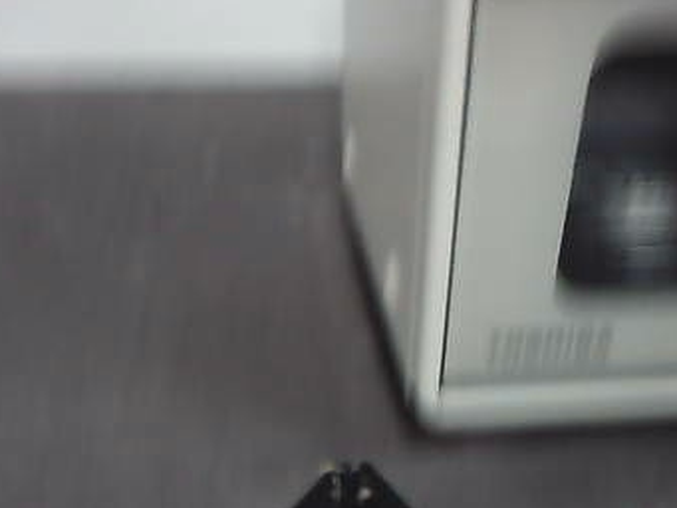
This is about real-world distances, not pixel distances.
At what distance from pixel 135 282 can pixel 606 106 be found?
24.5 centimetres

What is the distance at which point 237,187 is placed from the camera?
0.513 metres

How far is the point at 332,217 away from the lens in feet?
1.575

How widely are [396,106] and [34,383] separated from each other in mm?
175

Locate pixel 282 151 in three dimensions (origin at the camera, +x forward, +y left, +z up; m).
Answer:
(0.560, 0.034, 0.063)

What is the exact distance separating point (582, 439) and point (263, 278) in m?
0.168

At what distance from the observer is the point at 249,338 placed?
37.6cm

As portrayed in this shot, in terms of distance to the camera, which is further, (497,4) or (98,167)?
(98,167)

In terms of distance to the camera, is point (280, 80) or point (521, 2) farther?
point (280, 80)

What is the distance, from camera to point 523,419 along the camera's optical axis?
0.974 ft

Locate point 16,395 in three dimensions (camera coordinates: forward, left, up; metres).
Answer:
(0.341, 0.122, -0.054)

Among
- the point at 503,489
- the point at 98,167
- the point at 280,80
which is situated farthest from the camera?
the point at 280,80

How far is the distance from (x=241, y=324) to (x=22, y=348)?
89 millimetres

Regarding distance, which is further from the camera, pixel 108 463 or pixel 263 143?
pixel 263 143

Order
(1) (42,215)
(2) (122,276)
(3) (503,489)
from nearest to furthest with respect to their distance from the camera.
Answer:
(3) (503,489) → (2) (122,276) → (1) (42,215)

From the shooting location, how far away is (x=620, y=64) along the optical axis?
23.9 cm

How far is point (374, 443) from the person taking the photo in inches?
12.51

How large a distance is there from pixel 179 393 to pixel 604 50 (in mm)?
197

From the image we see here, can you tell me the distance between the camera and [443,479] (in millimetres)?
301

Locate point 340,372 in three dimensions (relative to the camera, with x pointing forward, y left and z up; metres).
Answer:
(0.356, -0.001, -0.047)

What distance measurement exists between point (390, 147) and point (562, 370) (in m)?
0.095

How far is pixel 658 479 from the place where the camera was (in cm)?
30.2

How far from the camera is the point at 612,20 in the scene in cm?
23.3
